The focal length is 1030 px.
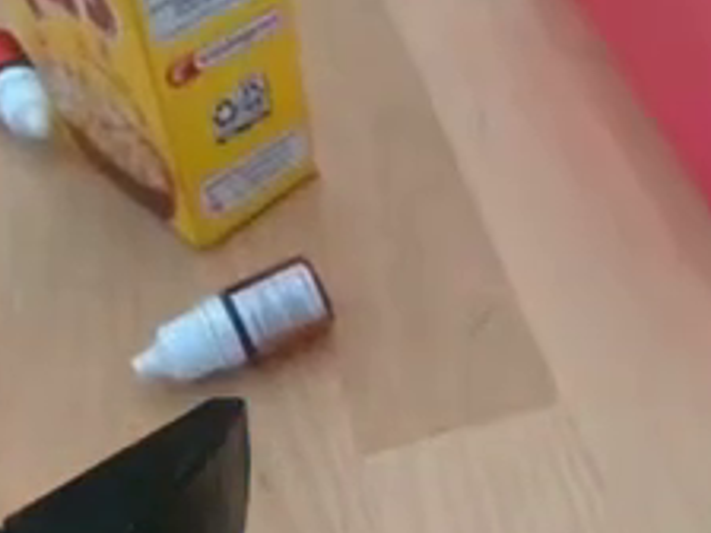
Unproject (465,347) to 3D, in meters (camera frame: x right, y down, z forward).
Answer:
(0.027, 0.020, 0.252)

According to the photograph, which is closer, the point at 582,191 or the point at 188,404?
the point at 188,404

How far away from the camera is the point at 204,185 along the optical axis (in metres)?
0.268

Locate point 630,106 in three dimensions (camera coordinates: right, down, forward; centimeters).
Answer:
(8.3, -4.8, 30.5)

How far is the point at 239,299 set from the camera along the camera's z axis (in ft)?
0.804

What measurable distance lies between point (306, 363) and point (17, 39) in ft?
0.588

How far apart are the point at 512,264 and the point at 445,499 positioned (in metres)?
0.071

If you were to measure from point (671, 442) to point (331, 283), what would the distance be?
0.312ft

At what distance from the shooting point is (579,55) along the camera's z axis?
0.323 meters

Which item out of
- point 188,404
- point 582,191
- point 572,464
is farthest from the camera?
point 582,191

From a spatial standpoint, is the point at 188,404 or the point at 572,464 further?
the point at 188,404

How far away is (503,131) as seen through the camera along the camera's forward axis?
0.303 m

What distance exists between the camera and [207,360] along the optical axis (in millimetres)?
245

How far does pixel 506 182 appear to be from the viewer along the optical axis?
11.37 inches

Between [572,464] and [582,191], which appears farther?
[582,191]

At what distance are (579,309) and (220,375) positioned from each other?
91mm

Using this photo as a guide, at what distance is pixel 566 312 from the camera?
0.256 meters

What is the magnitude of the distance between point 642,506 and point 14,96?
0.215m

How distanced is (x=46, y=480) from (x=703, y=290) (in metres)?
0.166

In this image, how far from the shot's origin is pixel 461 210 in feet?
0.931

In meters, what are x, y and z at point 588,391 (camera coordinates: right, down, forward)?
(0.055, 0.030, 0.240)

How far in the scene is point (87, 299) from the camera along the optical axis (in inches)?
10.87

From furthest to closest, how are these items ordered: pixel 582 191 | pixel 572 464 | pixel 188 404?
1. pixel 582 191
2. pixel 188 404
3. pixel 572 464
